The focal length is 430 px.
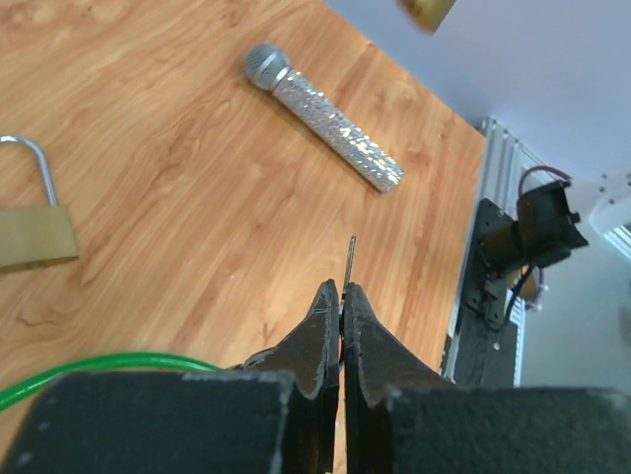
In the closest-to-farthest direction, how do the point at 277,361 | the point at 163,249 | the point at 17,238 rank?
the point at 277,361 < the point at 17,238 < the point at 163,249

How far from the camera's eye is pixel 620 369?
65.2cm

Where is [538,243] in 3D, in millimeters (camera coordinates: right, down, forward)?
(274, 8, 502)

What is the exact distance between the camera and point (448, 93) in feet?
2.55

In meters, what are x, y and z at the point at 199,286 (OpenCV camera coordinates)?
(-0.104, 0.045, 0.395)

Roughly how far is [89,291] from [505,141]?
0.71m

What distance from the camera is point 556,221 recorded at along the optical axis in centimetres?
48.2

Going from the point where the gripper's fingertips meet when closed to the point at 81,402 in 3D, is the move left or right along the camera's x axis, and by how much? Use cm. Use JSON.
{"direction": "left", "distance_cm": 2.8}

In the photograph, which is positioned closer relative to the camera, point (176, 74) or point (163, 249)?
point (163, 249)

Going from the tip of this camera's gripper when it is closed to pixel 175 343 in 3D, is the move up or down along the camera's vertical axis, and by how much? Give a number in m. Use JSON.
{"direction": "down", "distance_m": 0.070}

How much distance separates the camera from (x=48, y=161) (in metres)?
0.38

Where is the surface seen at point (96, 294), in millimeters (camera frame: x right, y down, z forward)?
(-175, 46, 353)

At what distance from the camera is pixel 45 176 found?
36.5 cm

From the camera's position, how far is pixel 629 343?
2.280 ft

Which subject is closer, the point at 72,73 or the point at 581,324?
the point at 72,73

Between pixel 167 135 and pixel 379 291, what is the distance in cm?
28.1

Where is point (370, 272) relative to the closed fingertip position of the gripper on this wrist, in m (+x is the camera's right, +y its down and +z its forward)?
(0.054, 0.022, 0.344)

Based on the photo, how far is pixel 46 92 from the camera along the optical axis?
402 millimetres

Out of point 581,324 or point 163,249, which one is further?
point 581,324

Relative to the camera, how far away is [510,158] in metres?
0.75

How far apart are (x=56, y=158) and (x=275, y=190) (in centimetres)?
20.3

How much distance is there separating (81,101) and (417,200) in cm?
40.4

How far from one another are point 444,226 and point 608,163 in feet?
1.39

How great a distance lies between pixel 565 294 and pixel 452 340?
28.3 cm

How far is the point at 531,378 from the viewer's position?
1.797ft

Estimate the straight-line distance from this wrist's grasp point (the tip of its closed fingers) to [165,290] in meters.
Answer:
0.27

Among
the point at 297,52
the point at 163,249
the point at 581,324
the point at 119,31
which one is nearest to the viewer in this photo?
the point at 163,249
